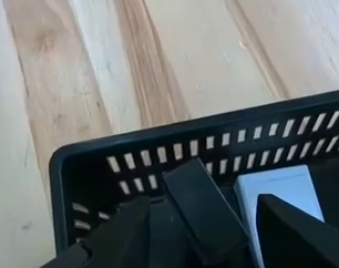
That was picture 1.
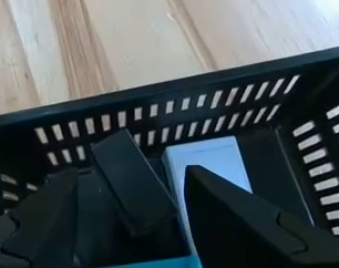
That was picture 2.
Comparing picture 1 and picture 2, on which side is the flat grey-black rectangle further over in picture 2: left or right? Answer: left
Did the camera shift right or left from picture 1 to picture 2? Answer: right
